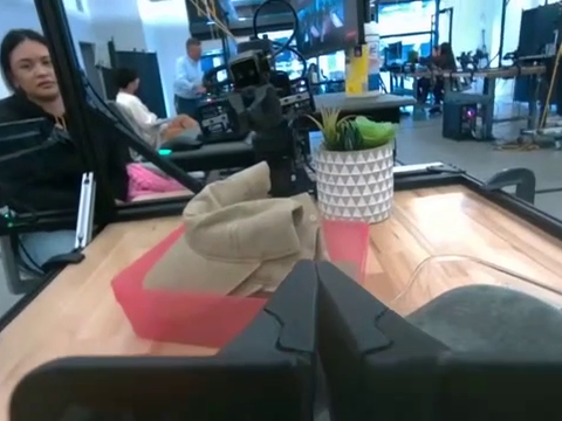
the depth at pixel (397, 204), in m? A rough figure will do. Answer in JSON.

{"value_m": 0.71}

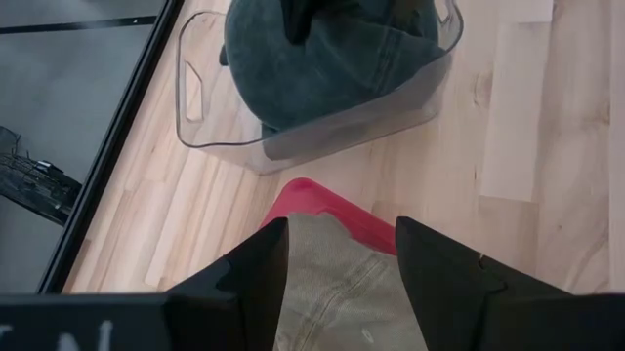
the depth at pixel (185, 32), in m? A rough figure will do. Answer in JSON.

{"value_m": 0.51}

